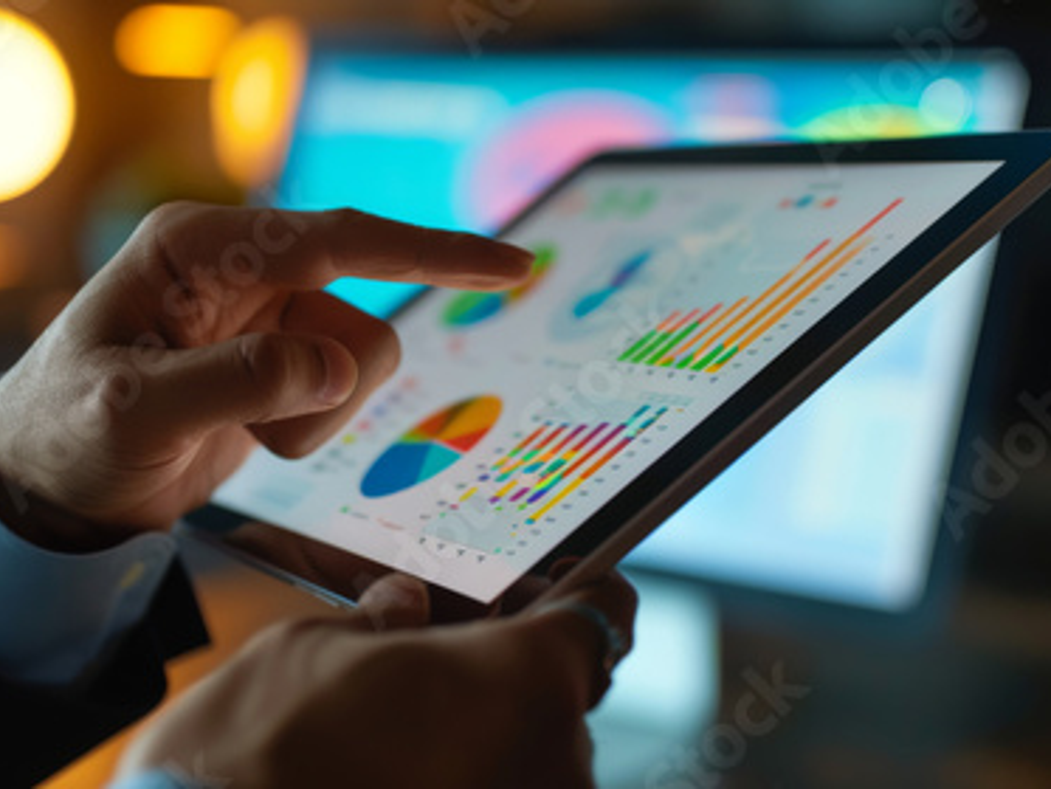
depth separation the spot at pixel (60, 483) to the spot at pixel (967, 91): 24.0 centimeters
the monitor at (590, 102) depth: 124.2 centimeters
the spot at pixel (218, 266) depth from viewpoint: 84.2 centimeters
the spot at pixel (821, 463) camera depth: 111.9 centimeters
